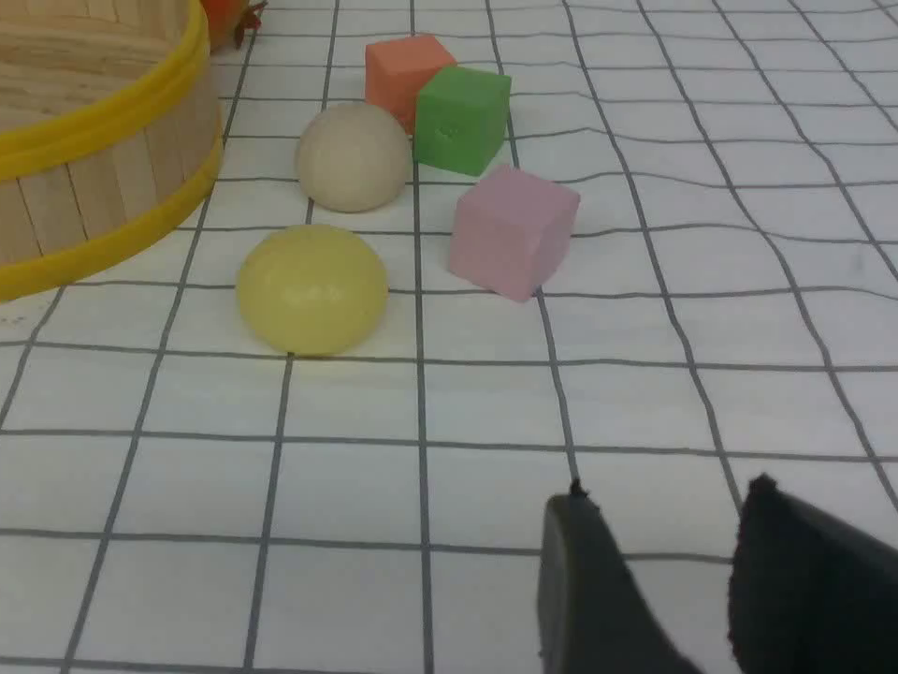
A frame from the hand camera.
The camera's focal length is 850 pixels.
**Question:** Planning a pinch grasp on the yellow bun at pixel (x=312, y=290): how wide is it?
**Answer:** ~5.4cm

